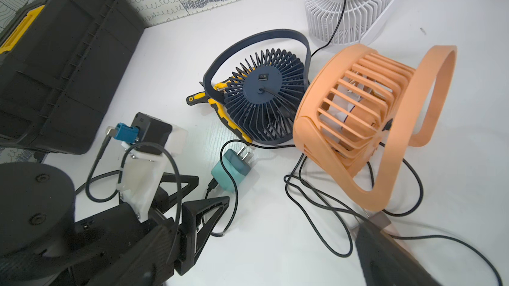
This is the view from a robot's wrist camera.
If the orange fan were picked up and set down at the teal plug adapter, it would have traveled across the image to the left.
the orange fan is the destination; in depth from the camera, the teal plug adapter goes closer
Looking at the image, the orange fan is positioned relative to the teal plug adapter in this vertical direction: up.
